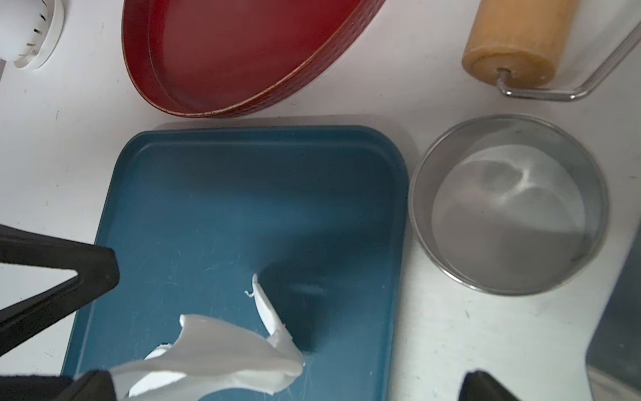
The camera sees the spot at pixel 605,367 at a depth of 16.1 centimetres.
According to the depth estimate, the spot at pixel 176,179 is 29.0 centimetres from the camera.
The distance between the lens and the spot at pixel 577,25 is 18.7 centimetres.
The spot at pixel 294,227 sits 23.0 centimetres from the camera.
